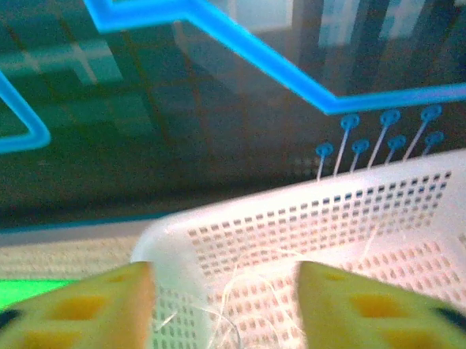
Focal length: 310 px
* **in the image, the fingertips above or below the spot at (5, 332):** above
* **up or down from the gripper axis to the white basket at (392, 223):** down
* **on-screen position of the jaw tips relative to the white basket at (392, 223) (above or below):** below
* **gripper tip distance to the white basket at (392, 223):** 28.9 cm
